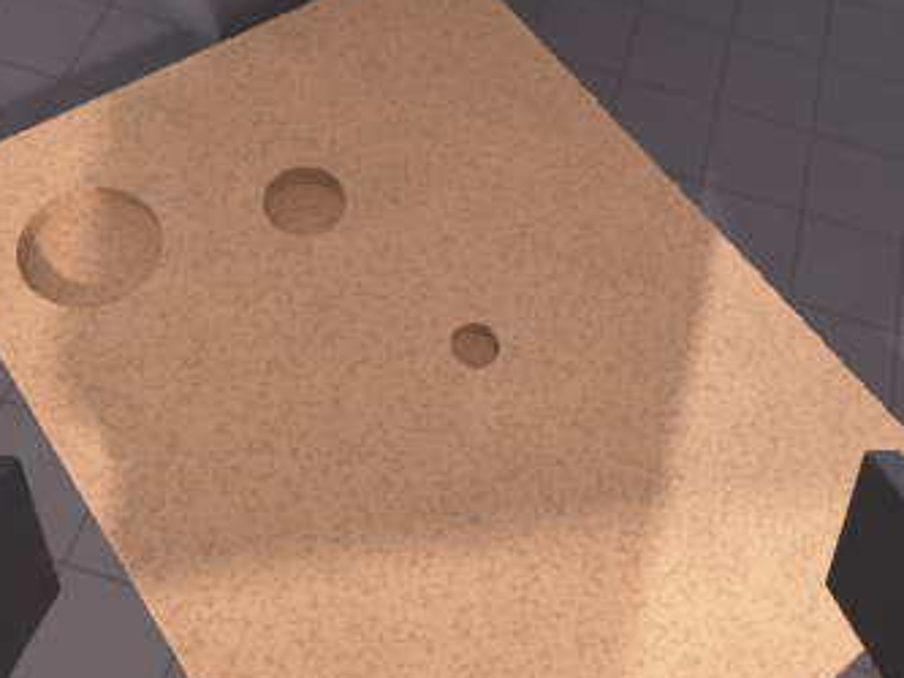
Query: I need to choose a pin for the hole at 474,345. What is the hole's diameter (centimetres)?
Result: 0.8
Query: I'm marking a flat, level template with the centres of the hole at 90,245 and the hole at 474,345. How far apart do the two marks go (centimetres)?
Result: 6.7
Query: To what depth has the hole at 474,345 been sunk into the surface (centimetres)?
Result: 0.4
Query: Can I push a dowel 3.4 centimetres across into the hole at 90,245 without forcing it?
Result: No
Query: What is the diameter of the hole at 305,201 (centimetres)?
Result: 1.5
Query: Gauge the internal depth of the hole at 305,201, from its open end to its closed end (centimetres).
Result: 0.5
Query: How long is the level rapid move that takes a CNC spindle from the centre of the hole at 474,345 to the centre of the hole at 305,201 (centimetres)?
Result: 4.0
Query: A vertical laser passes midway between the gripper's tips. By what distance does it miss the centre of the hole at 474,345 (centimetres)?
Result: 3.6
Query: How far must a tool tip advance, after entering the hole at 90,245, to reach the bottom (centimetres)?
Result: 0.4
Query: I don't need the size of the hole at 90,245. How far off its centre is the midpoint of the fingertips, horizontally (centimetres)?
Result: 7.7
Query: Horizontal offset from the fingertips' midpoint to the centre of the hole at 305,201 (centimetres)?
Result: 6.6
